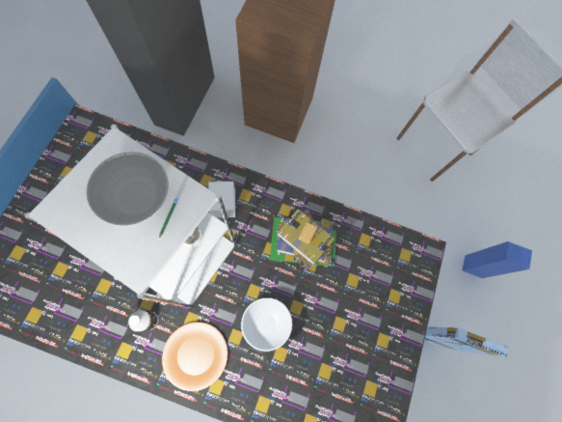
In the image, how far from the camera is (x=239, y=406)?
1.149 metres

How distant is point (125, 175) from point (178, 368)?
72.0 cm

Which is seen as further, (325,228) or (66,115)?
(66,115)

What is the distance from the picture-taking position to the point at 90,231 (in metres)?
0.755

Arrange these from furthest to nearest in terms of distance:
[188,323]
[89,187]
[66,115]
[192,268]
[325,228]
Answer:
[66,115], [325,228], [188,323], [192,268], [89,187]

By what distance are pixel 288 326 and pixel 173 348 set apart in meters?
0.400

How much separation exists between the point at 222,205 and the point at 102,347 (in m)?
0.744

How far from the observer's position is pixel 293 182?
7.689 ft

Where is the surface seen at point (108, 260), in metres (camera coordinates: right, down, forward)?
(-0.363, 0.104, 0.738)

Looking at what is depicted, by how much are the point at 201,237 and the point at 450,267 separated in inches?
71.53

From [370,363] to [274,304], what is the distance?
400mm

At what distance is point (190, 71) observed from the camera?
2148 millimetres

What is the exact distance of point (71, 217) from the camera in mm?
762

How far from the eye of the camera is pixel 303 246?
4.003 ft

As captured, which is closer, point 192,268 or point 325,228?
point 192,268

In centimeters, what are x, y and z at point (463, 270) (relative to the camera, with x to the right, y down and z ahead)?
(118.2, 38.9, 220.5)

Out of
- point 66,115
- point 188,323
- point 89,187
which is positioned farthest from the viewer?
point 66,115

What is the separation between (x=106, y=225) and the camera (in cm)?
76.1

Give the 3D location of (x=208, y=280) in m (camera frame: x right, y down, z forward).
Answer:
(-0.260, 0.251, 1.253)

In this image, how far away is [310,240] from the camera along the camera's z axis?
1.228 m

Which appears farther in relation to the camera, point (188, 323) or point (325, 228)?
point (325, 228)

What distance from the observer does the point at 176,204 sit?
0.784 meters

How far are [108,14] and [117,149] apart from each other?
1.052m
